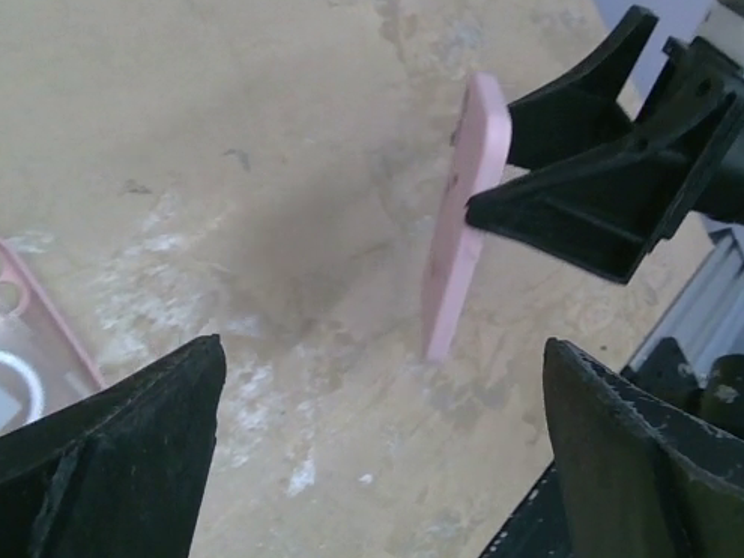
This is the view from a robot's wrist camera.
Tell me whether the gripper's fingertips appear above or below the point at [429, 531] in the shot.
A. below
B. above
B
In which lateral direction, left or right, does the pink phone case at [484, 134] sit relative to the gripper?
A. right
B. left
A
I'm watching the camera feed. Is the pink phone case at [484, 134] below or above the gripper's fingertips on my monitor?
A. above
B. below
A
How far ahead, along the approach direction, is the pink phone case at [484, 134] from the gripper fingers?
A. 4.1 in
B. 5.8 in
B
